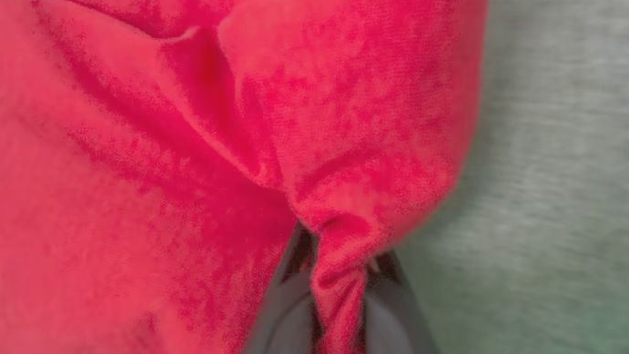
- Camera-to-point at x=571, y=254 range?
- It's 0.090 metres away.
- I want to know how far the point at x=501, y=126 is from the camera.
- Depth: 0.096 metres.
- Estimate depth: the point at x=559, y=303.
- Estimated at 0.091 metres.
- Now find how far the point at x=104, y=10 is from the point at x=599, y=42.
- They're about 0.128 metres apart.
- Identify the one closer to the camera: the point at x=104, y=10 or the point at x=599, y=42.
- Closer: the point at x=599, y=42
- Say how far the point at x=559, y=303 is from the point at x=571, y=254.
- roughly 0.011 metres
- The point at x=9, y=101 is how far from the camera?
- The point at x=9, y=101 sits about 0.139 metres away.
